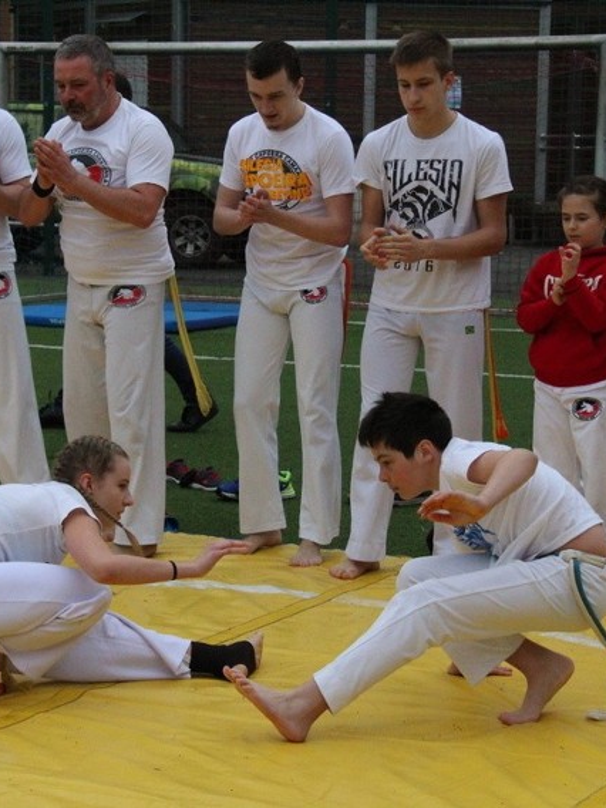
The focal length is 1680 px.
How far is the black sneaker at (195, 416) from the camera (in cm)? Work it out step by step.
Edge pixels: (167, 430), (219, 408)
Real size across the line of sight ≈ 31.9 cm
Size in the image = √((219 - 167)² + (430 - 408)²) = 56 px
Depth = focal length × real size / size in the image = 1680 × 31.9 / 56 = 957.0 cm
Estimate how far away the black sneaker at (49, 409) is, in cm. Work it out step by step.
Edge pixels: (59, 388), (61, 429)
Real size across the line of sight ≈ 22.9 cm
Size in the image = √((61 - 59)² + (429 - 388)²) = 41 px
Depth = focal length × real size / size in the image = 1680 × 22.9 / 41 = 938.3 cm
